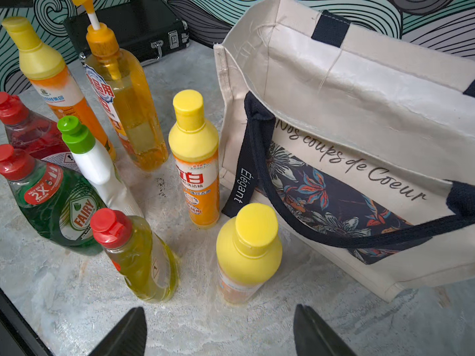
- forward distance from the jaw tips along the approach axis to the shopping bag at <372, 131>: 0.252 m.
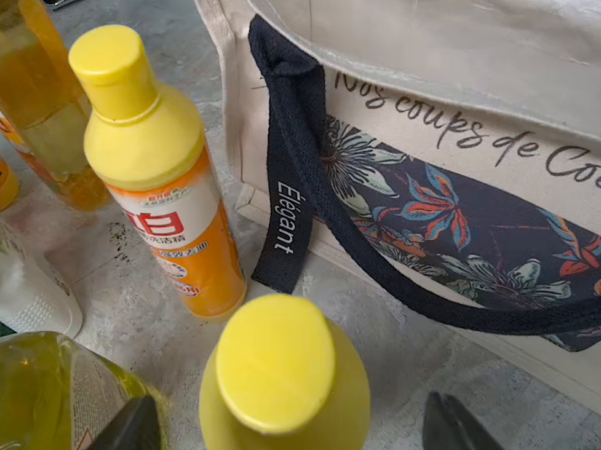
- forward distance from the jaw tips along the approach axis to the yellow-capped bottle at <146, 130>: 0.101 m.
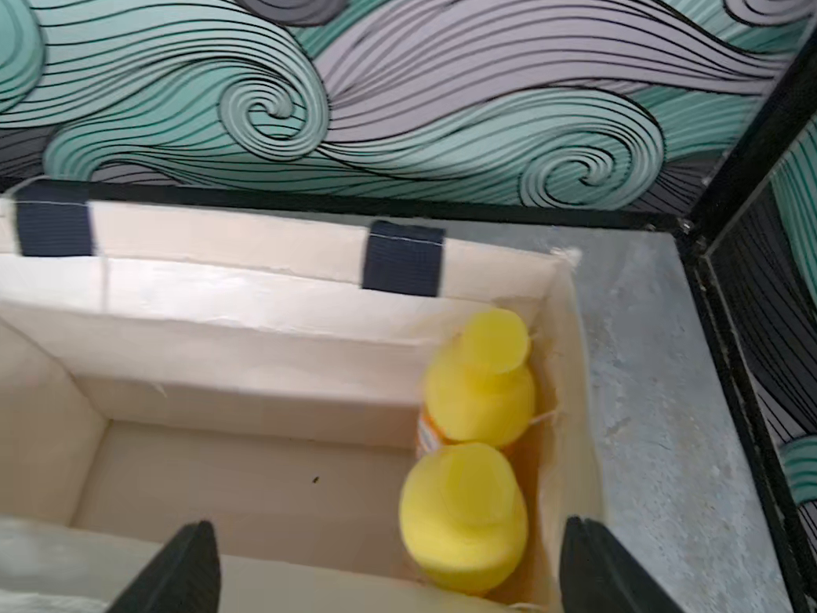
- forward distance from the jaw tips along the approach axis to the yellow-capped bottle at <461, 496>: 0.079 m.
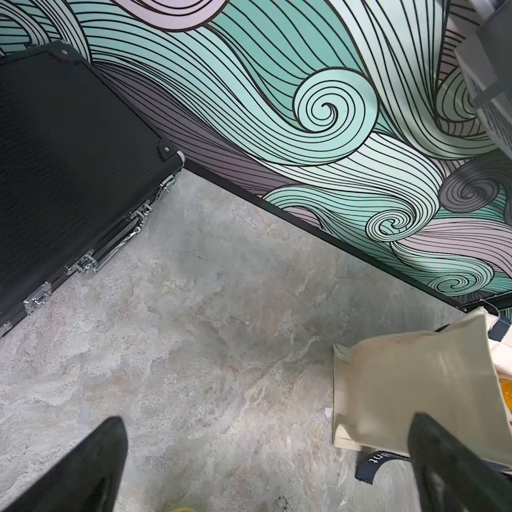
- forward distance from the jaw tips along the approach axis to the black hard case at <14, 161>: 0.240 m.
